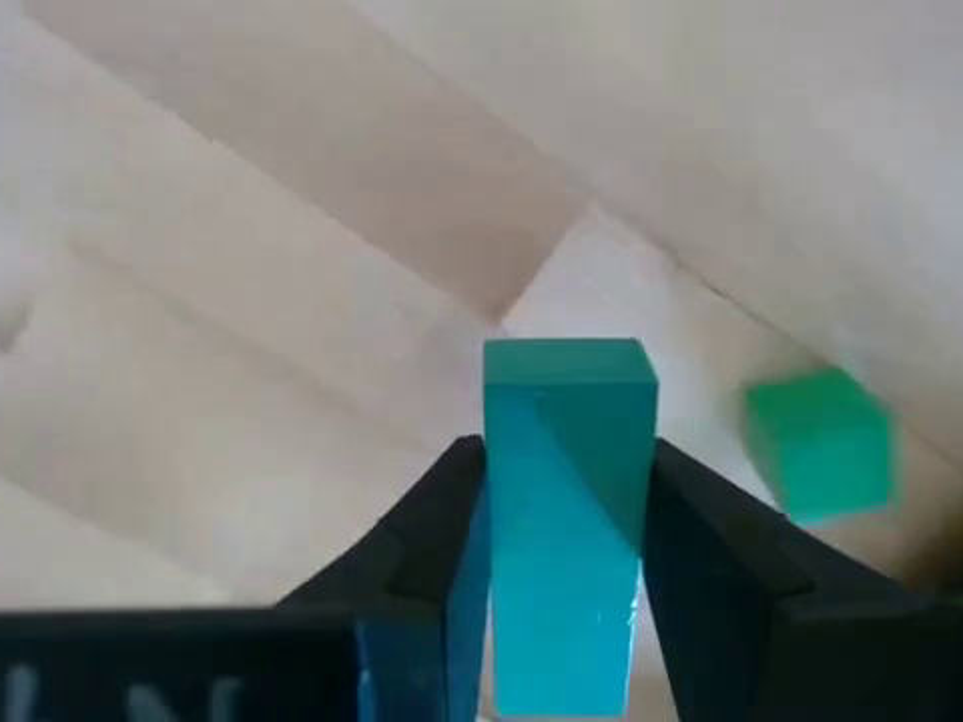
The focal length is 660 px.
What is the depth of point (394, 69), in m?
0.165
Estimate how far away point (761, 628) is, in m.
0.062
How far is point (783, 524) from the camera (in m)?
0.073
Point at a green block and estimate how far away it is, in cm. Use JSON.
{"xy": [819, 428], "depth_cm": 18.1}
